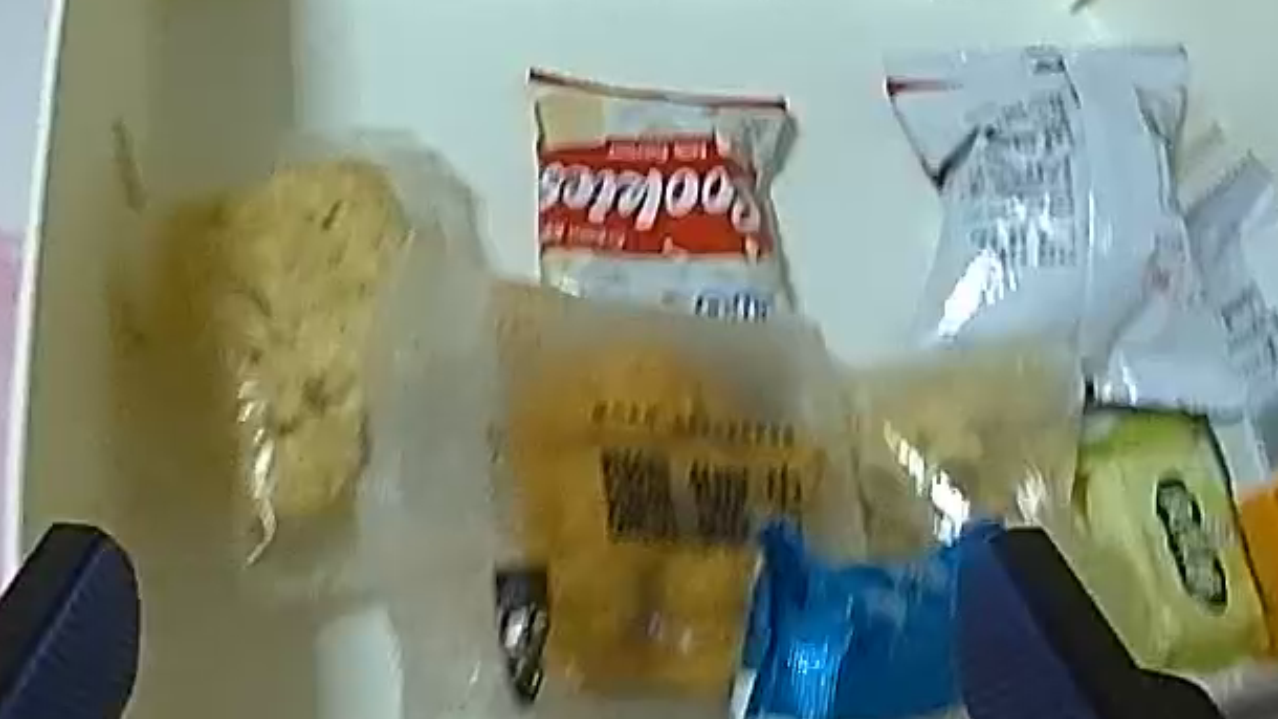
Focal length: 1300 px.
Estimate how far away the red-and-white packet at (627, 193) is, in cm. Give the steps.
Real size ≈ 5.8 cm
Edges: (537, 183), (770, 210)
Apparent size = √((770 - 537)² + (210 - 183)²) = 235 px
Distance from the camera = focal length · real size / apparent size = 1300 · 5.8 / 235 = 32.1 cm
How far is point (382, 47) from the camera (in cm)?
34.1
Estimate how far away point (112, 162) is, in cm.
26.3
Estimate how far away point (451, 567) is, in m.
0.214
